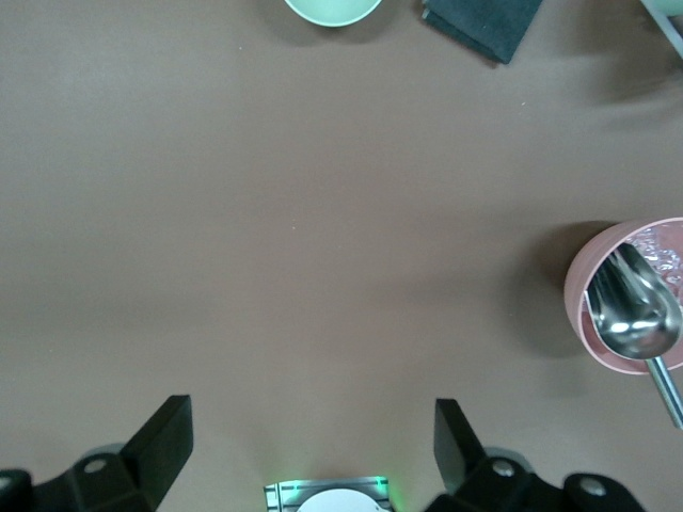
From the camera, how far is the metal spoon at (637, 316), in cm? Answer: ~49.1cm.
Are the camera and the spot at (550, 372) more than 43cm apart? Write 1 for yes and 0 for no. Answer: 1
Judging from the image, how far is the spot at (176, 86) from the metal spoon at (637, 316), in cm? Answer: ~60.3cm.
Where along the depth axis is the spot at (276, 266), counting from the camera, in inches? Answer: ~20.9in.
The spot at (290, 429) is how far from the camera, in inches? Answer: ~23.8in.
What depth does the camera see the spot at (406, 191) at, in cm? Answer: ~50.9cm.
